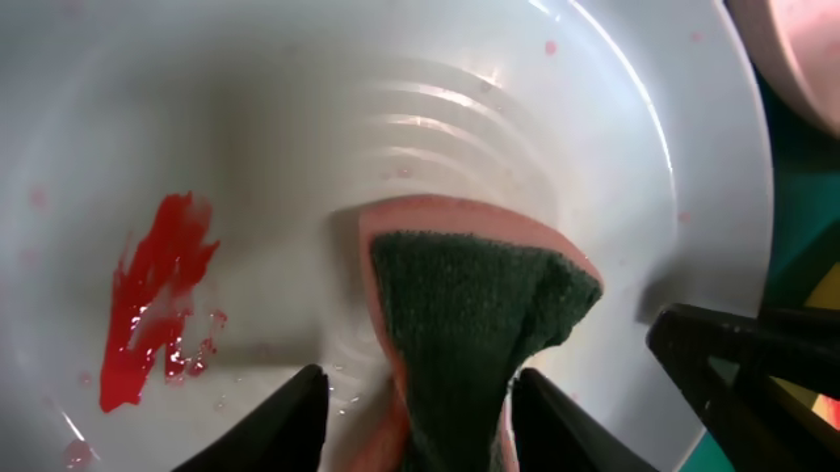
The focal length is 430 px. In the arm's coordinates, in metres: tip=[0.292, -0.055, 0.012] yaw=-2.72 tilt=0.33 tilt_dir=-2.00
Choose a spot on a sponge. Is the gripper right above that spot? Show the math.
Sponge: pixel (482, 283)
Where the gripper would land: (416, 388)
Error right in the picture ~ 0.009 m
Error up in the picture ~ 0.028 m
Picture right, in the arm's axes = (cos(yaw), sin(yaw)) = (cos(-2.72), sin(-2.72)) = (-0.912, -0.409)
Picture up, in the arm's axes = (-sin(yaw), cos(yaw)) = (0.409, -0.912)
Move = error right * picture right + error up * picture up = 0.009 * (-0.912, -0.409) + 0.028 * (0.409, -0.912) = (0.003, -0.029) m
New position = tip + move = (0.292, -0.055) + (0.003, -0.029) = (0.295, -0.084) m
Distance to move = sqrt(0.003**2 + (-0.029)**2) = 0.029 m
Lined up (within 0.02 m)? 0.029 >= 0.02, so no
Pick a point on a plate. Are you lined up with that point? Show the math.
Plate: pixel (565, 110)
Where the gripper would land: (416, 388)
Error right in the picture ~ 0.040 m
Error up in the picture ~ 0.061 m
Picture right, in the arm's axes = (cos(yaw), sin(yaw)) = (cos(-2.72), sin(-2.72)) = (-0.912, -0.409)
Picture up, in the arm's axes = (-sin(yaw), cos(yaw)) = (0.409, -0.912)
Move = error right * picture right + error up * picture up = 0.040 * (-0.912, -0.409) + 0.061 * (0.409, -0.912) = (-0.012, -0.072) m
New position = tip + move = (0.292, -0.055) + (-0.012, -0.072) = (0.280, -0.127) m
Distance to move = sqrt((-0.012)**2 + (-0.072)**2) = 0.073 m
Lined up (within 0.02 m)? 0.073 >= 0.02, so no
